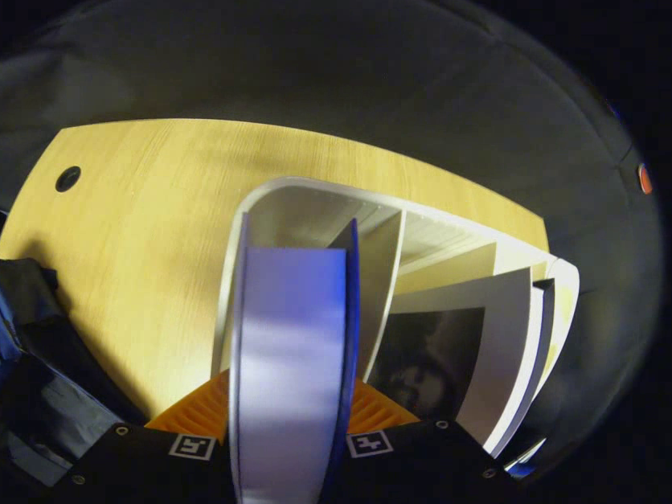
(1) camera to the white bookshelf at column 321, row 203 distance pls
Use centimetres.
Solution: approximately 14.8 centimetres
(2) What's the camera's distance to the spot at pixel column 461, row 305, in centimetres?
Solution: approximately 12.2 centimetres
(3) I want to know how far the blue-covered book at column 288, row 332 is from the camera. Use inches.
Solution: approximately 3.3 inches
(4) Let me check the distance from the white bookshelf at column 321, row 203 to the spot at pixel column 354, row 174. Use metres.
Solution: approximately 0.235 metres
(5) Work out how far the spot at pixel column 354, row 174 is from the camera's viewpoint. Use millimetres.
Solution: approximately 359 millimetres
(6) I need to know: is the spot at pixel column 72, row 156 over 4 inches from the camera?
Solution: yes
